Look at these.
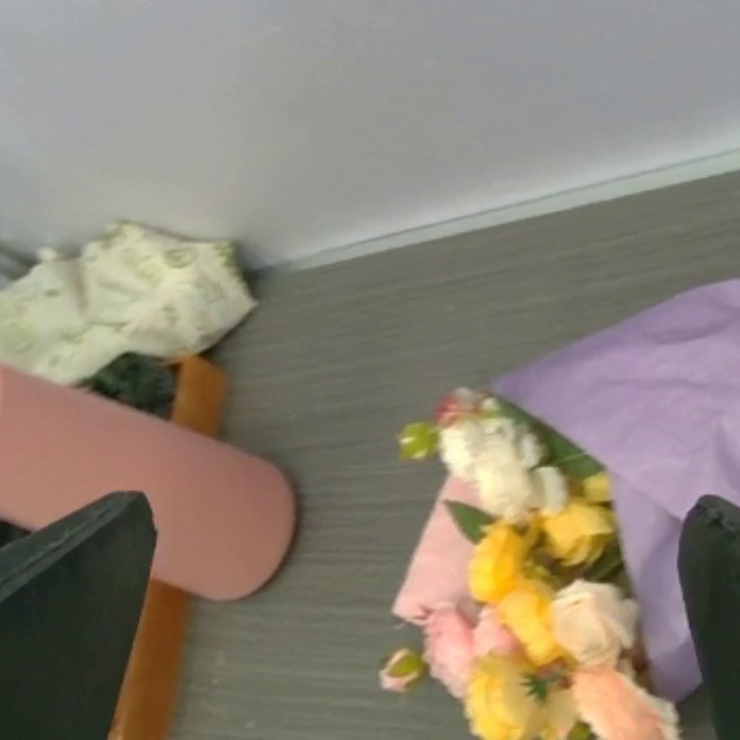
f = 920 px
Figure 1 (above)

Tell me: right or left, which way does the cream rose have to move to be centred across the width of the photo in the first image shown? left
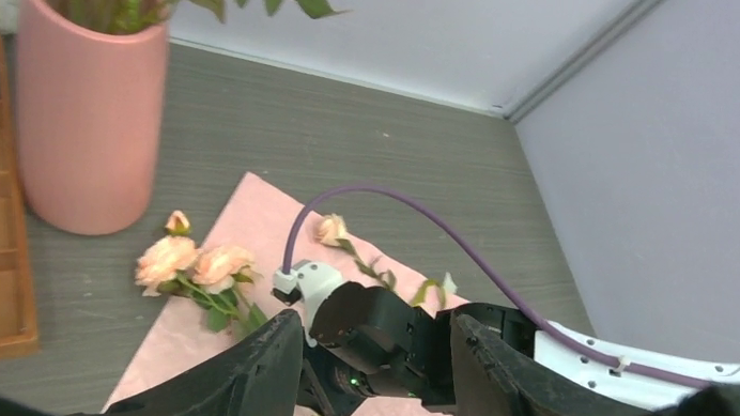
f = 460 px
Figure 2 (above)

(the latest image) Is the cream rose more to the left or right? left
